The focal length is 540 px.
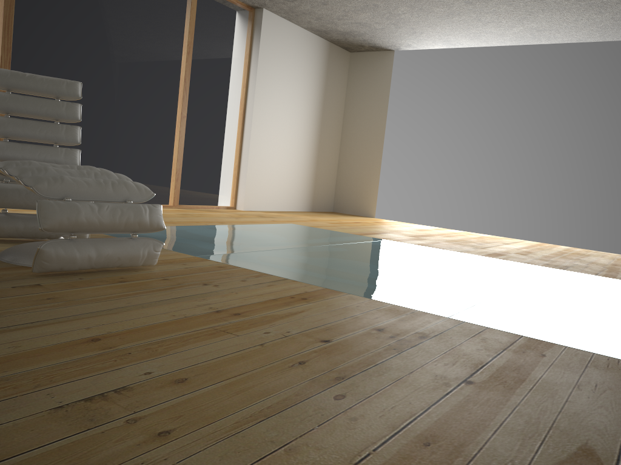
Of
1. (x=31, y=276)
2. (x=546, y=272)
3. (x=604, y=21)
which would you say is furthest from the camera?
(x=604, y=21)

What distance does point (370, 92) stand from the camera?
7999mm

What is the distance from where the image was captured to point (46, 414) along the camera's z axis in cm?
102

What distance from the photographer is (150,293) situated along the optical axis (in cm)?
202

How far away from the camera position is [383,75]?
25.8 ft

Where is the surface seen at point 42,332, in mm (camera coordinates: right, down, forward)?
(-737, 318, 1476)

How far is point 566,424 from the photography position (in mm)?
1237

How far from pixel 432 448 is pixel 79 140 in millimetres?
3148

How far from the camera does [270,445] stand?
995 millimetres

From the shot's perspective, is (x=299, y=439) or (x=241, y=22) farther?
(x=241, y=22)

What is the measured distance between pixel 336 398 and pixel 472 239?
5.13 metres

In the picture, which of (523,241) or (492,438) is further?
(523,241)

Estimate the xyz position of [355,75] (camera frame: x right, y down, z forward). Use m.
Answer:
(0.68, -2.13, 8.14)

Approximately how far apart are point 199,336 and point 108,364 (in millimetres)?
324

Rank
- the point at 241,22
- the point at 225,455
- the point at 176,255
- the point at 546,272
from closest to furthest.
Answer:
the point at 225,455 < the point at 176,255 < the point at 546,272 < the point at 241,22

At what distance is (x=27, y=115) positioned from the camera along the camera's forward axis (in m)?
3.40

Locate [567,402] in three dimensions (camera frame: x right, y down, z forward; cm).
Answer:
(66, 48, 138)

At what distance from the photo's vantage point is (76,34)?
15.4ft

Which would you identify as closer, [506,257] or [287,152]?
[506,257]

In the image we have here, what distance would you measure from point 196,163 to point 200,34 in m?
1.40

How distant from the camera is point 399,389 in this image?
134 cm

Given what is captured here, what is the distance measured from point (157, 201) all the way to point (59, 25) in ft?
6.30

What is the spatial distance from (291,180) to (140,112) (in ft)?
8.27
